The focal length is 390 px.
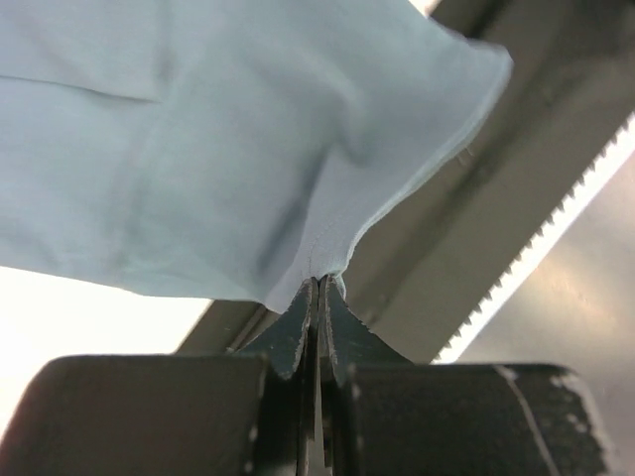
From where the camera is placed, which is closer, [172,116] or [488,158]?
[172,116]

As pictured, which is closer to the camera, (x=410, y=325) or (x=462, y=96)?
(x=462, y=96)

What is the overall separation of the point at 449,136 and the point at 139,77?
0.180m

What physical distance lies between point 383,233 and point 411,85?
0.297ft

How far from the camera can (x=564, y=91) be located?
241 millimetres

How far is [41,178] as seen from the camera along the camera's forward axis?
215 millimetres

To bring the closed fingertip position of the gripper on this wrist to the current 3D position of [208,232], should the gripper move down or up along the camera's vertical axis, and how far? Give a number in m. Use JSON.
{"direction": "up", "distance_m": 0.023}

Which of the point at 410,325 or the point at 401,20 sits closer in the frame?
the point at 401,20

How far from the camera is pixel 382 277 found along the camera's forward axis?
253mm

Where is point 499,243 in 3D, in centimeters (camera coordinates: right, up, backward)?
(11.7, -0.3, -25.8)

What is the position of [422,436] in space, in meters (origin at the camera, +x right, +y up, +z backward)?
(0.008, -0.015, -0.030)

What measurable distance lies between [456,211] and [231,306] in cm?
15.6

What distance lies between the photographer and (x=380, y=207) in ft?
0.749

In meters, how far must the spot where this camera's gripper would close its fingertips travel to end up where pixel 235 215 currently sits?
0.104

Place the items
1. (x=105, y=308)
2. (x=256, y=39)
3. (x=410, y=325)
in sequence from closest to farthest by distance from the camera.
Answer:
(x=256, y=39)
(x=105, y=308)
(x=410, y=325)

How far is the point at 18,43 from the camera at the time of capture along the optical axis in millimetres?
201

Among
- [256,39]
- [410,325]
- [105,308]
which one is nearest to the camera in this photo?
[256,39]

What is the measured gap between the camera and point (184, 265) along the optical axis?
235 millimetres

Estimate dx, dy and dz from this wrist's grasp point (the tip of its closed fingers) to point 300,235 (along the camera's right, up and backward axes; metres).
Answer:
(-0.012, 0.021, -0.087)

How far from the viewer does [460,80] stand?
230 mm

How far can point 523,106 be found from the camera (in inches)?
9.45

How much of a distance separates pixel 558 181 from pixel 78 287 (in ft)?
1.014

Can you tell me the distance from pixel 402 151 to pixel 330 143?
43mm

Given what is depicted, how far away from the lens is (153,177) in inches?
8.77

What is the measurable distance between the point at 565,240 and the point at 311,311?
0.231 m

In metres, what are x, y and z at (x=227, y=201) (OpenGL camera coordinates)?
(-0.057, 0.023, -0.232)

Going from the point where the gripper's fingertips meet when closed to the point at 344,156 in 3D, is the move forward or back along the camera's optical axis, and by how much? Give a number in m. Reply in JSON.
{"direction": "forward", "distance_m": 0.085}
